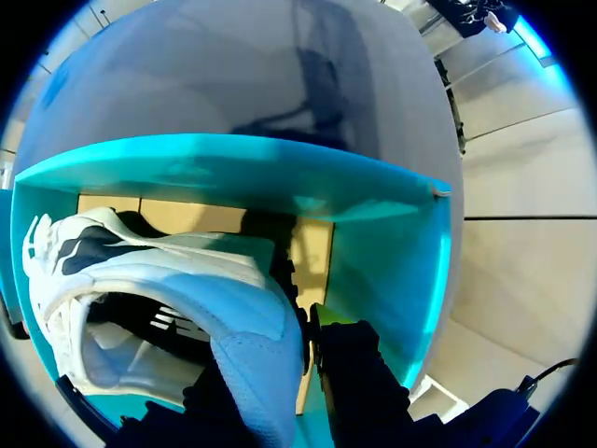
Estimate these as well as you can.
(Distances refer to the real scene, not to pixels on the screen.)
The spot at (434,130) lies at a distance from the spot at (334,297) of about 12in.
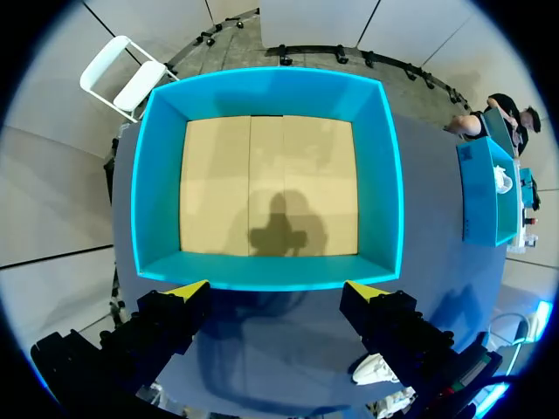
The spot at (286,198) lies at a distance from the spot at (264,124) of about 6in.
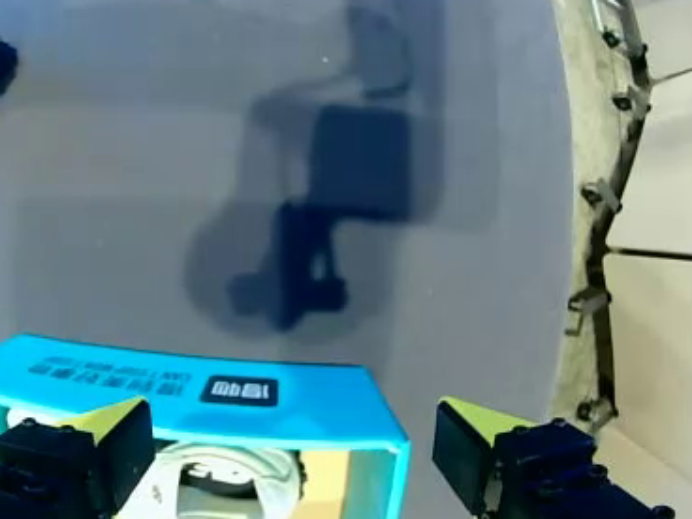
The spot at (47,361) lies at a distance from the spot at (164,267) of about 6in.
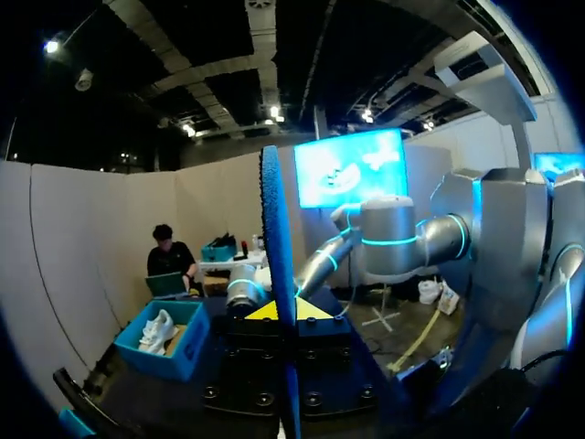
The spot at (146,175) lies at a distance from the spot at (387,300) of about 142in.
